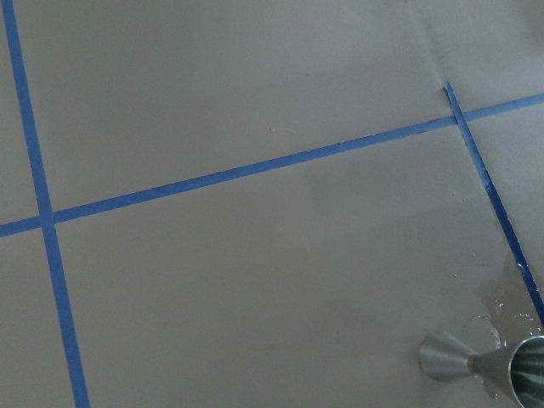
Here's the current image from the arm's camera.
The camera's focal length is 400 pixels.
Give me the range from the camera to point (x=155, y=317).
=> About 322 mm from the camera.
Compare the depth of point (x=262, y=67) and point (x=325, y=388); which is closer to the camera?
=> Point (x=325, y=388) is the nearer one.
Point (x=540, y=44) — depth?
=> It's about 447 mm away.
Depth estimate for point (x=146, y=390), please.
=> 309 mm.
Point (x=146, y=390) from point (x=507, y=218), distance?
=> 363 mm
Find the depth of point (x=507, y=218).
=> Approximately 388 mm.
